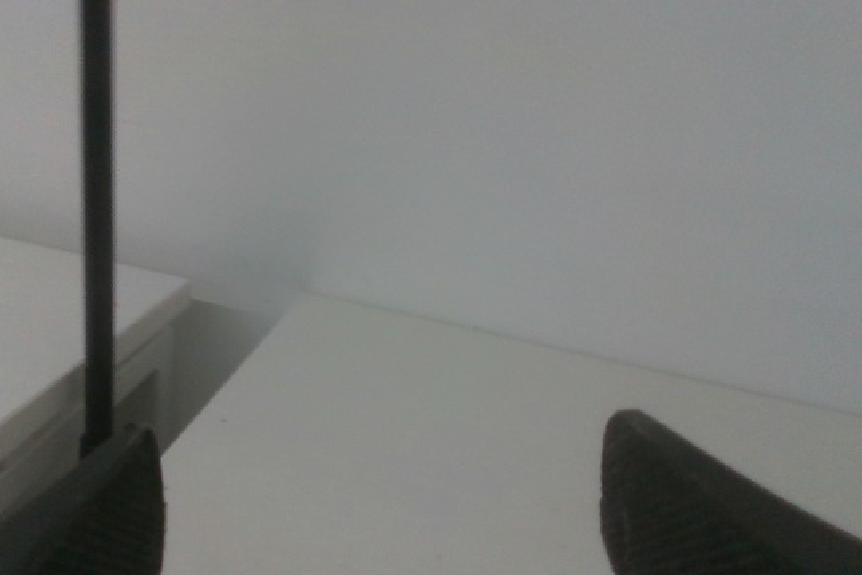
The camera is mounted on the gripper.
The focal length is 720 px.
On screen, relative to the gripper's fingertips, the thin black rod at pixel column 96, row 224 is higher.
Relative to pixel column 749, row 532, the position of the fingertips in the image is higher.
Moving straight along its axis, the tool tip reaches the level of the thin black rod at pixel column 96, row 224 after 345 mm.
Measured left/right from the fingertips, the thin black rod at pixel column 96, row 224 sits 173 mm left.
